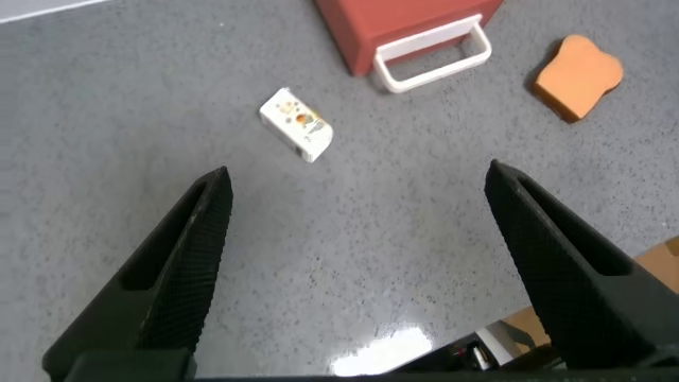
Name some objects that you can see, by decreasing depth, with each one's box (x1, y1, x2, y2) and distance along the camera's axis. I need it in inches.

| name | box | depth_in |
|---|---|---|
| orange bread slice toy | [534, 35, 623, 122] | 18.2 |
| white eraser | [260, 88, 333, 162] | 15.3 |

